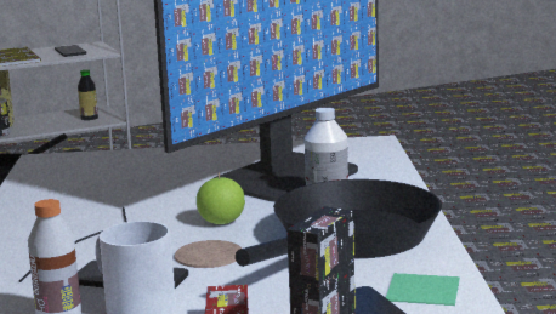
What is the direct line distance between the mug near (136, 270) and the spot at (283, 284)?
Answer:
0.21m.
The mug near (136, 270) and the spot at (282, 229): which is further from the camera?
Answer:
The spot at (282, 229).
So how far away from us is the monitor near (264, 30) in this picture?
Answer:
1.65m.
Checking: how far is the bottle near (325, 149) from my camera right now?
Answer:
1.59m.
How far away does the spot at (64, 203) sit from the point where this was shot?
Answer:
1.67m.
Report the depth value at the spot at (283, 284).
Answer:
1.32m.
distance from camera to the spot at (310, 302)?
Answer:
1.07m.
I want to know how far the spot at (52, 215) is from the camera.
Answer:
1.21m.
